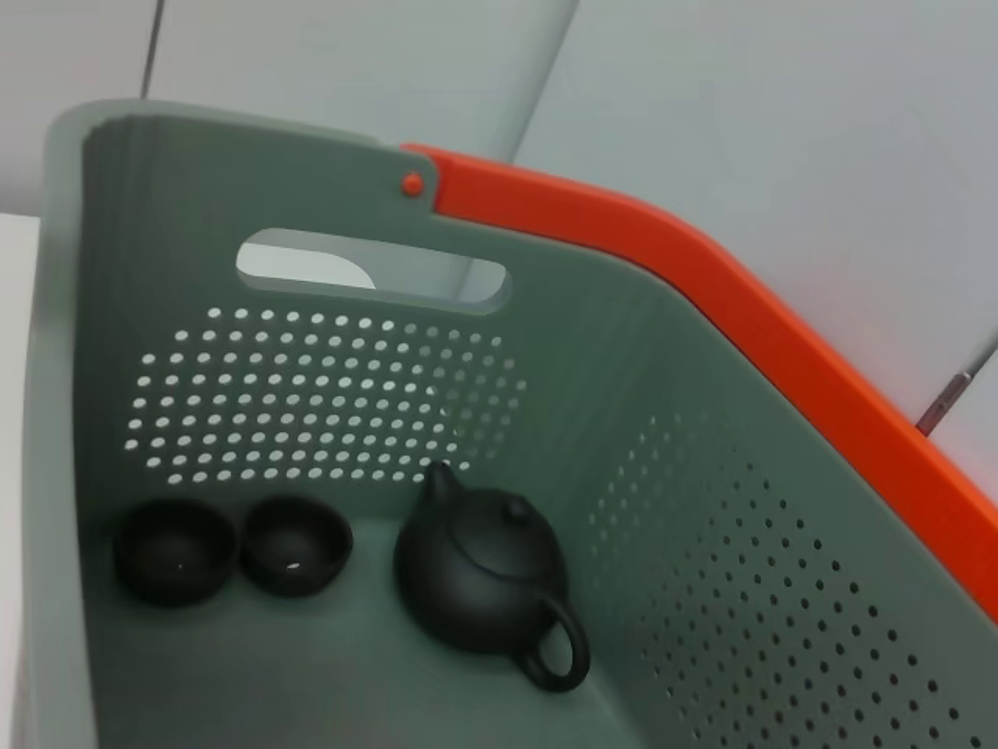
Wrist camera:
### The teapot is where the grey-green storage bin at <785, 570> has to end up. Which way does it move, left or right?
left

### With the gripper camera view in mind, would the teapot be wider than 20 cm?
no

